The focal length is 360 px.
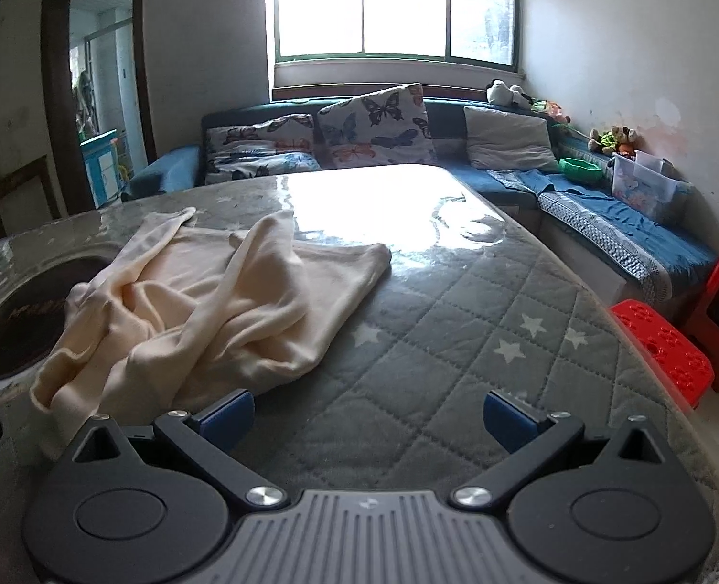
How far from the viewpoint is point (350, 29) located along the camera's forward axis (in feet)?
7.401

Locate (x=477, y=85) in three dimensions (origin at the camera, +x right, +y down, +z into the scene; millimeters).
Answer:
(966, -1731, 2471)

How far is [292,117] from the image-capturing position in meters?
1.797

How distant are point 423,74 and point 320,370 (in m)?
2.867

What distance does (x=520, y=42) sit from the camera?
230.8 centimetres

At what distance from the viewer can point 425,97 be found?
84.10 inches

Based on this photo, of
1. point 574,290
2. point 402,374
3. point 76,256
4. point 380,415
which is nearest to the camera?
point 380,415

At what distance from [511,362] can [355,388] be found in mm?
105

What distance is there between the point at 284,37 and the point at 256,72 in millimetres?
829

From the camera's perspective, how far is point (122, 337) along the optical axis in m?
0.187

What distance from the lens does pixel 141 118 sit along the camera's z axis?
5.744ft

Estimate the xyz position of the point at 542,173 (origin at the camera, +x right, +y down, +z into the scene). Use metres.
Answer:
(1.070, -0.711, 1.808)

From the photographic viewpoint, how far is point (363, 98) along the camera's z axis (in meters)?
1.786

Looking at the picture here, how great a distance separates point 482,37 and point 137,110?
382.9cm

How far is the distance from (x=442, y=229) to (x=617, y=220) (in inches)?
54.96

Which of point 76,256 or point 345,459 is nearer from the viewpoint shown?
point 345,459

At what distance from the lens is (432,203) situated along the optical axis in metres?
0.453

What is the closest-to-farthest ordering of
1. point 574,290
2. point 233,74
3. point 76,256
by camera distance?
point 574,290
point 76,256
point 233,74

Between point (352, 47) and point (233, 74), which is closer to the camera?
point (233, 74)

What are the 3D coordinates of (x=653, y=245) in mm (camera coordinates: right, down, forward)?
(1209, -211, 1082)

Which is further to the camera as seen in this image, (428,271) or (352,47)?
(352,47)

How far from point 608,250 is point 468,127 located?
121.1 cm

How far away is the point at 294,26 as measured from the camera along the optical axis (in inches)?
86.16
